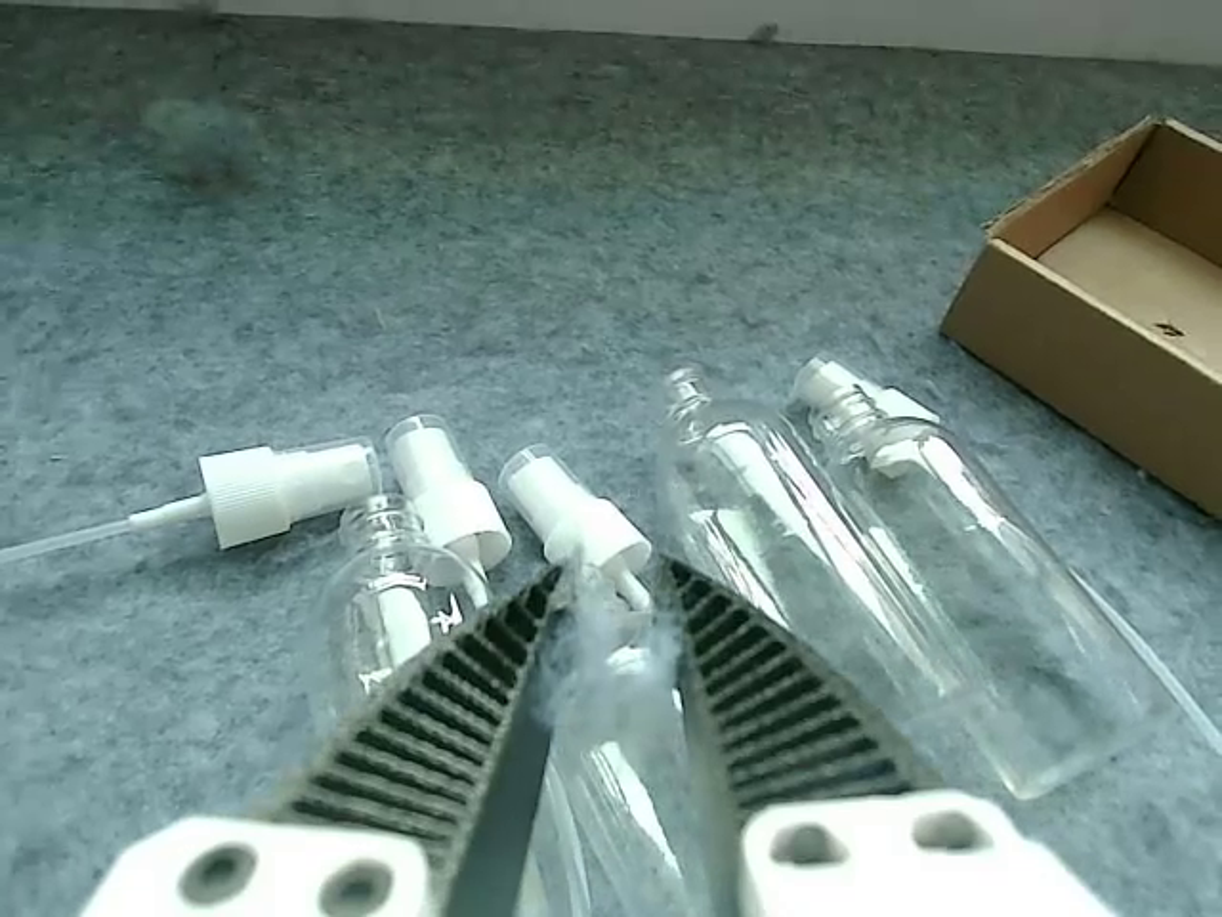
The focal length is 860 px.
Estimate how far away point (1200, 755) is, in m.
0.22
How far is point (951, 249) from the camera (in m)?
0.35
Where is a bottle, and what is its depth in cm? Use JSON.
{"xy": [1066, 688], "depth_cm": 22.8}
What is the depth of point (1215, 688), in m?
0.23
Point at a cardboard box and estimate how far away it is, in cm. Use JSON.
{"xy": [1089, 300], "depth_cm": 27.0}
